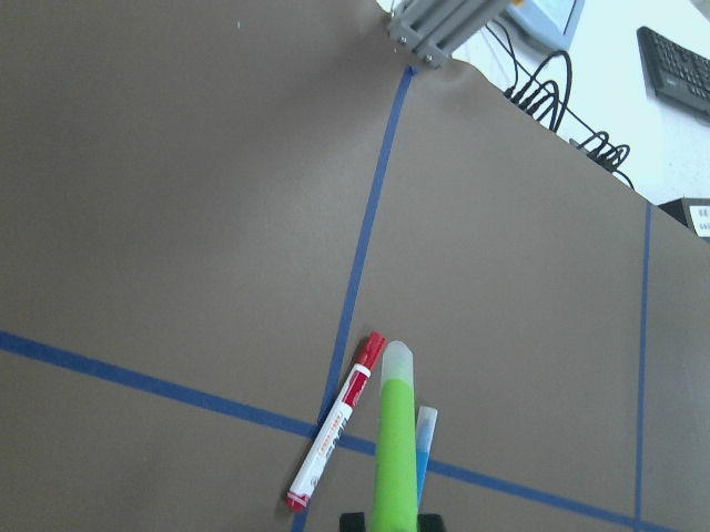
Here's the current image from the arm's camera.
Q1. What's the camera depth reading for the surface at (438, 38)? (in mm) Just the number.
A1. 500

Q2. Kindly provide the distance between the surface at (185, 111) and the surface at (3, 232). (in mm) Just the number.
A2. 152

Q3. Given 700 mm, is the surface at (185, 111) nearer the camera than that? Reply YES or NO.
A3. YES

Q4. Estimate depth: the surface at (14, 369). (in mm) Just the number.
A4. 307

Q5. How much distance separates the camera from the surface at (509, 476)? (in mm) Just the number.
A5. 478

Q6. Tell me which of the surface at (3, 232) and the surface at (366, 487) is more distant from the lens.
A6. surface at (366, 487)

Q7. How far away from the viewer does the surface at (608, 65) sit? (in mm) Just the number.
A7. 911

